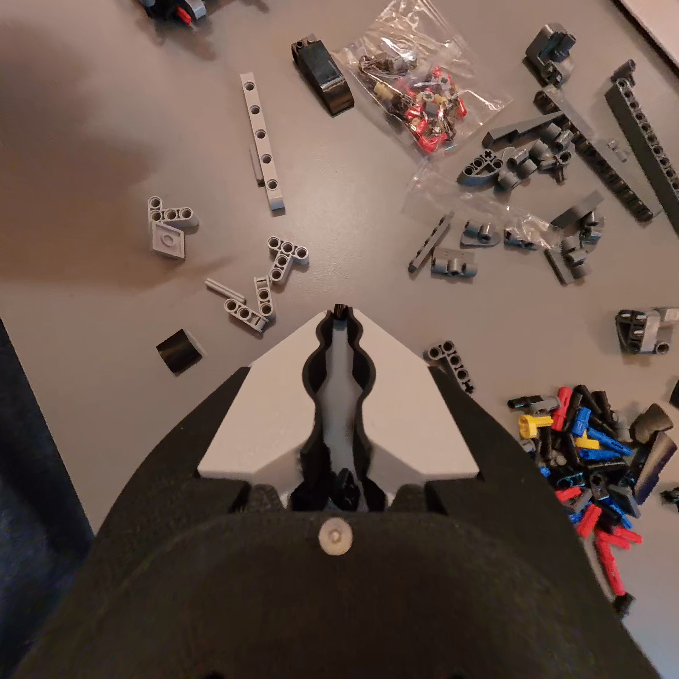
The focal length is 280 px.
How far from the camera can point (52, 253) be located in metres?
0.156

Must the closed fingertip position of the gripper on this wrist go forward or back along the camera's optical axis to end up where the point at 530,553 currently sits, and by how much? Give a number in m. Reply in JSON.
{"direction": "back", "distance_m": 0.102}

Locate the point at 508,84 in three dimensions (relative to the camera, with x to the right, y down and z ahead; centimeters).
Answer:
(10.8, -16.4, 18.3)

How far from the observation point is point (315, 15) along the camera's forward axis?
0.185m

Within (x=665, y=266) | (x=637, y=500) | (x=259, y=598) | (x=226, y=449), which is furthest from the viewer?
(x=665, y=266)

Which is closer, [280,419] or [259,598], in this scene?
[259,598]

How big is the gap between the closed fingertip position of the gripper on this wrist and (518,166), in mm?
140

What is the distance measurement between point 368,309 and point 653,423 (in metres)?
0.159

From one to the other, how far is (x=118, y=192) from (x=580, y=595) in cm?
23.8

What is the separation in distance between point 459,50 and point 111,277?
0.251 m

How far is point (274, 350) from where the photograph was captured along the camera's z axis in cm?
10.2

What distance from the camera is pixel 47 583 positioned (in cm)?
13.2

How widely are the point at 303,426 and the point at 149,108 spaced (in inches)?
8.48

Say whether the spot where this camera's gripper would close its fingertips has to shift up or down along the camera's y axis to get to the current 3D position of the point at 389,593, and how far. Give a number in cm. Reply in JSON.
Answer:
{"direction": "down", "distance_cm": 5.3}

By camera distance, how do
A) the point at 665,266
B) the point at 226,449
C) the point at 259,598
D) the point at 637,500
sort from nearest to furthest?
the point at 259,598, the point at 226,449, the point at 637,500, the point at 665,266

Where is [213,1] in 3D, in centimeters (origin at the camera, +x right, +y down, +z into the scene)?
(-8.1, -21.8, 18.4)

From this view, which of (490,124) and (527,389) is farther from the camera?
(490,124)

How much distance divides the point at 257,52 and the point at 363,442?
9.46 inches

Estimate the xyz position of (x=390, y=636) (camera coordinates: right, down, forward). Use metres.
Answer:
(0.007, 0.041, 0.039)

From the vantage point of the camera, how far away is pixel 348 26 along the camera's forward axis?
0.185 metres

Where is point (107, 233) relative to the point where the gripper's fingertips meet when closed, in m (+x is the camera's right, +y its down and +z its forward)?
(-0.130, -0.044, 0.007)

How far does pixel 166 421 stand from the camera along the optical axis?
146mm

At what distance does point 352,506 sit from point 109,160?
0.231 metres

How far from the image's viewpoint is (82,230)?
0.521ft

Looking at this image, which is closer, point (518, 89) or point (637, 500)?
point (637, 500)

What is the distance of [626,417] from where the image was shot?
154 mm

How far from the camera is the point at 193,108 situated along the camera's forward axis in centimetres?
17.2
